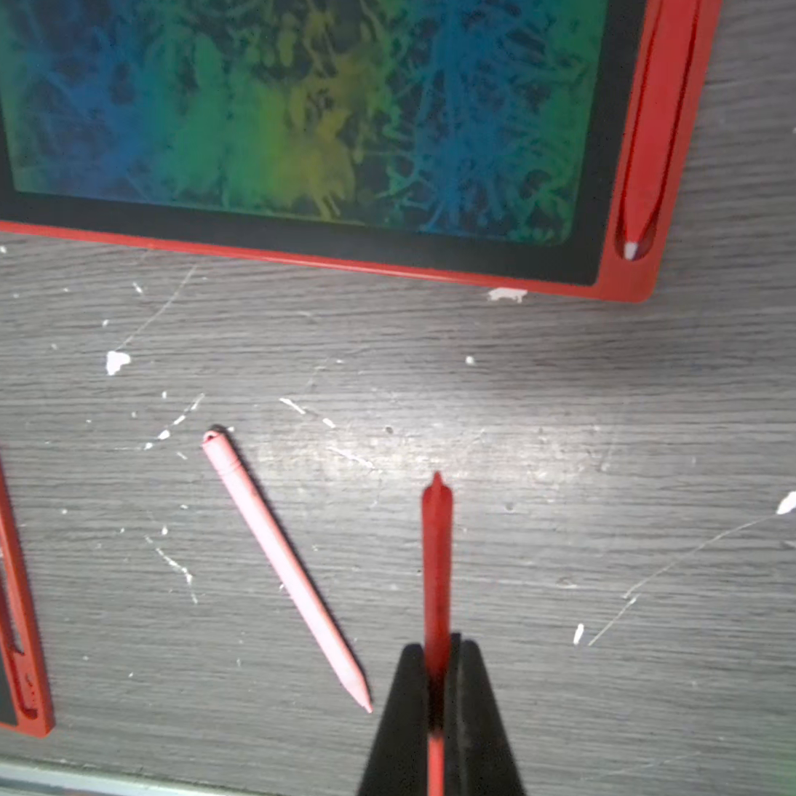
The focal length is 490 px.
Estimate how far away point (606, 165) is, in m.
0.12
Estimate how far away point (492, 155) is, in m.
0.13
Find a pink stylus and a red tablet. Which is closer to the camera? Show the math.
Pink stylus: at (219, 450), depth ≈ 16.8 cm
Red tablet: at (408, 110), depth ≈ 12.8 cm
Compare the depths: 12.8 < 16.8
Closer: red tablet
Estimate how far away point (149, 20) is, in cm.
13.1
